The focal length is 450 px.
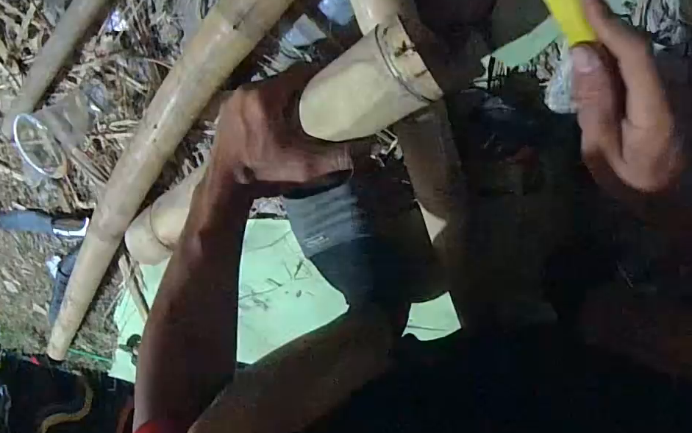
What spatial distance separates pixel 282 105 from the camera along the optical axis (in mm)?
364

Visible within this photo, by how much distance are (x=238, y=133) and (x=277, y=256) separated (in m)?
0.30

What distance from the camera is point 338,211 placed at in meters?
0.48

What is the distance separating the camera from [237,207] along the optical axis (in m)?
0.37

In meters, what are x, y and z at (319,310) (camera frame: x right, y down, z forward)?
(-0.044, 0.149, 0.707)

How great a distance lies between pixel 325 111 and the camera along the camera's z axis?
13.74 inches

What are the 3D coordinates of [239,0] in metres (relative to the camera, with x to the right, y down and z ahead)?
(-0.097, -0.181, 0.352)

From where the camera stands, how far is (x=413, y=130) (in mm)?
435

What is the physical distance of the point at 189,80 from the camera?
41.6 cm

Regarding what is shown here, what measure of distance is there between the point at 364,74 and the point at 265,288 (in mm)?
445

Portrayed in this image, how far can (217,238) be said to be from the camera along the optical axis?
359mm

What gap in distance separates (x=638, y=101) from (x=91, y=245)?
0.73 meters

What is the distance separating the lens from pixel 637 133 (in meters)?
0.21

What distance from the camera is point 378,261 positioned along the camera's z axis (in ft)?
1.78

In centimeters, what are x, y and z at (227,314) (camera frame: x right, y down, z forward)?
(-10.2, 8.6, 37.4)

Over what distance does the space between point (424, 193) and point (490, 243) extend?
114 mm
